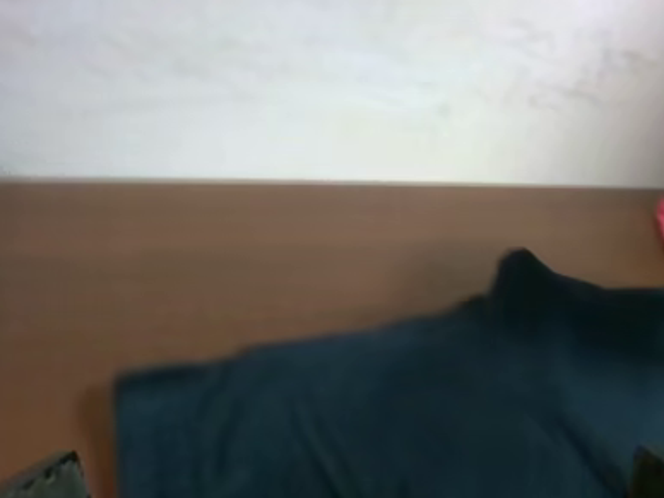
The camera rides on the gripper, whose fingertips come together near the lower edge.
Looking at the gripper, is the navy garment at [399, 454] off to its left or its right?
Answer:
right
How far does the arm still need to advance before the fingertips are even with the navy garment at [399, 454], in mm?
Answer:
178
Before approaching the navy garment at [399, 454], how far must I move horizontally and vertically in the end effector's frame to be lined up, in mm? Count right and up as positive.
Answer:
(22, -163)
